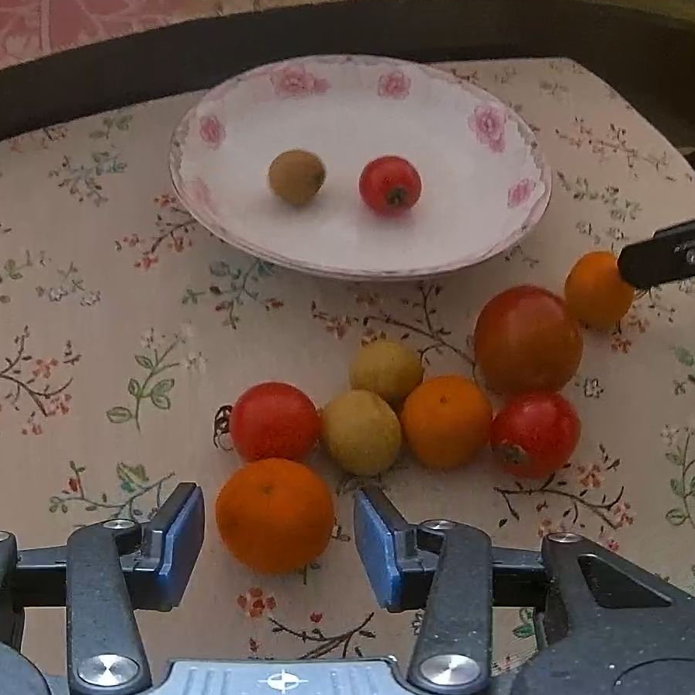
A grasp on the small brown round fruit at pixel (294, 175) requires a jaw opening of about 2.6 cm.
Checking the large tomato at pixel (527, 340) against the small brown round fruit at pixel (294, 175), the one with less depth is the large tomato.
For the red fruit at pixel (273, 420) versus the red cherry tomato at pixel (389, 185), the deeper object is the red cherry tomato.
